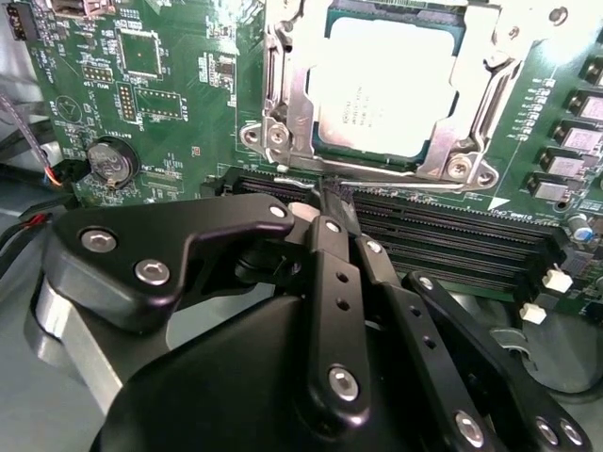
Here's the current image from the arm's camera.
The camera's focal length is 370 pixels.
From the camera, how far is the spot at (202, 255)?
9.5 cm
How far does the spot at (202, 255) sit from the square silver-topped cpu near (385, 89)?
8.1 cm
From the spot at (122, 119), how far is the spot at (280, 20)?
8.4 cm
